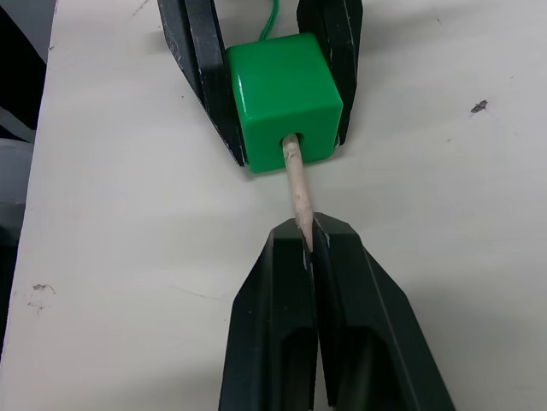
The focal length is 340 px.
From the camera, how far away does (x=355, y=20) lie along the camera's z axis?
0.103 m

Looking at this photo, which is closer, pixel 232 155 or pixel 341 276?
pixel 341 276

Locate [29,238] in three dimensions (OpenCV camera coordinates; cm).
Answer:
(-8.1, 1.2, 10.9)

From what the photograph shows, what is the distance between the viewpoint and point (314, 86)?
0.094 m

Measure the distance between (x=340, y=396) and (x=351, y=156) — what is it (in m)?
0.075

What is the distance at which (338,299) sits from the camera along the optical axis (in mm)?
64

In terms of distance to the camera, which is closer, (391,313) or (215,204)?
(391,313)

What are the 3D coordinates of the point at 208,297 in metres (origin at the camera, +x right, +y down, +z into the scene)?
(-0.019, 0.028, 0.098)

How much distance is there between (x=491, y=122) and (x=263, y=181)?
0.083m

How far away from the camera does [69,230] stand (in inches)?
4.35

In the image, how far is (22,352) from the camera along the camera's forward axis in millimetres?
94

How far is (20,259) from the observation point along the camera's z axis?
0.106m

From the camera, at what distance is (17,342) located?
9.5 cm

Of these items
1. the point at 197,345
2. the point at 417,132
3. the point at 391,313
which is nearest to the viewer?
the point at 391,313

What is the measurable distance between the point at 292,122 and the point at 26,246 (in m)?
0.095

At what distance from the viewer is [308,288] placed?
6.5 centimetres

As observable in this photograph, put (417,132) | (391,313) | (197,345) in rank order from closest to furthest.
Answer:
(391,313) → (197,345) → (417,132)

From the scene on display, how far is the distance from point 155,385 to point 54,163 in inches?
3.46

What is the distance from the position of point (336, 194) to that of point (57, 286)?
3.62 inches

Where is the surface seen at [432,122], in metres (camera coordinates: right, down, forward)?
(0.057, -0.028, 0.119)

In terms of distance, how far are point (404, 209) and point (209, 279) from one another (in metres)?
0.064

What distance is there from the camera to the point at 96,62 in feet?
0.481
